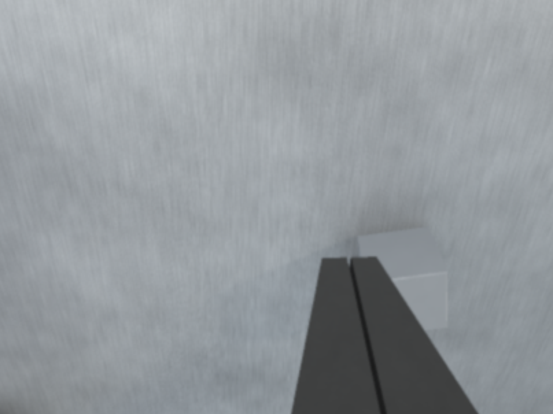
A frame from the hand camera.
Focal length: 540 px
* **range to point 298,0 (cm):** 19.3
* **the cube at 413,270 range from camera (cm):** 22.3
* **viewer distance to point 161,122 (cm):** 21.8
